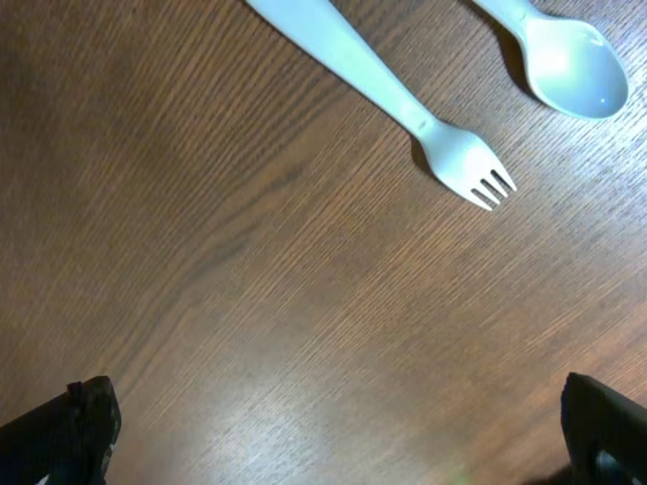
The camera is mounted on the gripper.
How far should the fingers shift up or down, in the wrist frame, to be in line with the spoon at [577, 74]? A rough figure will do.
0.06 meters up
How far should the fingers shift up or down, in the wrist frame, to be in line with the fork at [310, 22]? A rough figure will do.
0.08 meters up
How far away along the pointing direction is the spoon at [577, 74] from the gripper fingertips? A rough figure will do.
0.13 meters
What's the camera depth reading for the fork at [310, 22]? A rough figure will do.
0.18 meters
If the gripper were to line up with the spoon at [577, 74], would it shift left or right?
Right
